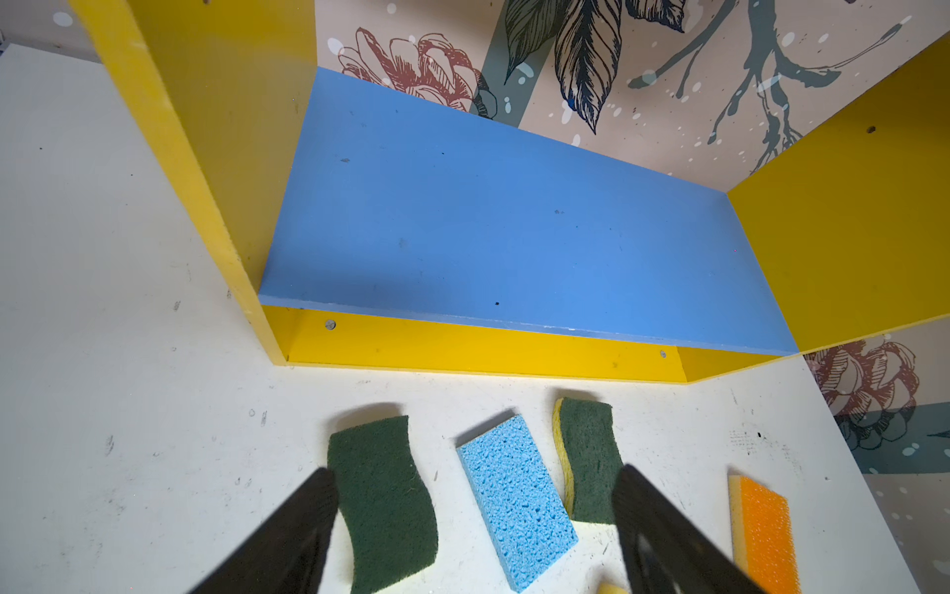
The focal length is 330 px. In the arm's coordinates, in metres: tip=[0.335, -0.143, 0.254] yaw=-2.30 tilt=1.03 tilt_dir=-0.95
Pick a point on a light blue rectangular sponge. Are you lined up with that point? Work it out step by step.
Light blue rectangular sponge: pixel (532, 533)
Where the gripper would land, going straight down: (379, 488)
Error right in the image ≈ 0.143 m
Error up in the image ≈ -0.034 m
Image right, in the arm's axes = (cos(yaw), sin(yaw)) = (cos(-2.30), sin(-2.30)) = (-0.666, -0.746)
Image up, in the arm's axes = (-sin(yaw), cos(yaw)) = (0.746, -0.666)
Move = error right × image right + error up × image up = 0.143 × (-0.666, -0.746) + (-0.034) × (0.746, -0.666) = (-0.121, -0.084) m
New position = tip + move = (0.335, -0.143) + (-0.121, -0.084) = (0.214, -0.227) m
Length of the move = √((-0.121)² + (-0.084)²) = 0.147 m
Lined up (within 0.02 m)? 0.147 ≥ 0.02, so no
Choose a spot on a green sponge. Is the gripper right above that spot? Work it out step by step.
Green sponge: pixel (589, 454)
Where the gripper would land, going straight down: (379, 488)
Error right in the image ≈ 0.209 m
Error up in the image ≈ 0.029 m
Image right, in the arm's axes = (cos(yaw), sin(yaw)) = (cos(-2.30), sin(-2.30)) = (-0.666, -0.746)
Image up, in the arm's axes = (-sin(yaw), cos(yaw)) = (0.746, -0.666)
Move = error right × image right + error up × image up = 0.209 × (-0.666, -0.746) + 0.029 × (0.746, -0.666) = (-0.118, -0.175) m
New position = tip + move = (0.335, -0.143) + (-0.118, -0.175) = (0.217, -0.318) m
Length of the move = √((-0.118)² + (-0.175)²) = 0.211 m
Lined up (within 0.02 m)? 0.211 ≥ 0.02, so no
